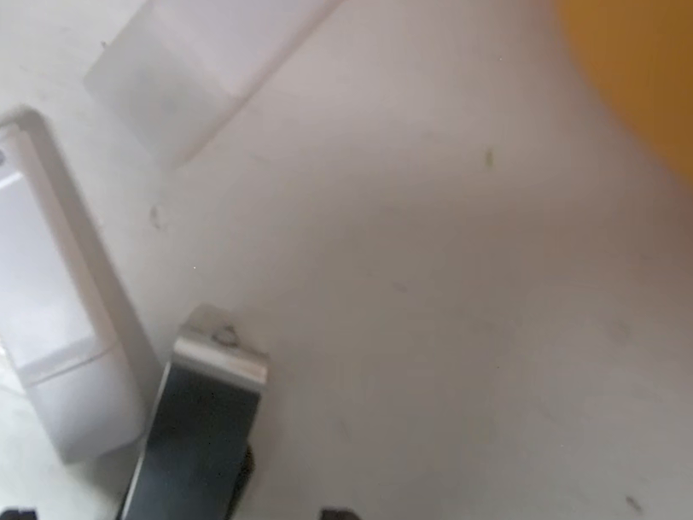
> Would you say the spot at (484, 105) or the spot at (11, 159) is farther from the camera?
The spot at (484, 105).
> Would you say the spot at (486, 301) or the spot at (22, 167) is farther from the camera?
The spot at (486, 301).
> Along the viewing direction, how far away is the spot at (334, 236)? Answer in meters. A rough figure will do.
Roughly 0.10 m.
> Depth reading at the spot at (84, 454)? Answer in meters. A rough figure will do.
Roughly 0.10 m.
